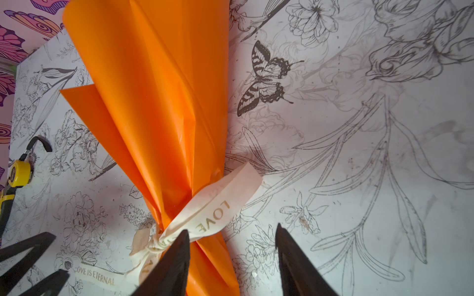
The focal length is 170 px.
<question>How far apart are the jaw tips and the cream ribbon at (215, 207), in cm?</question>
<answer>I'd put it at 5.7 centimetres.</answer>
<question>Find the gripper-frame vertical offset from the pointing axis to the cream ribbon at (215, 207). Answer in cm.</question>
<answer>Move 2.7 centimetres down.</answer>
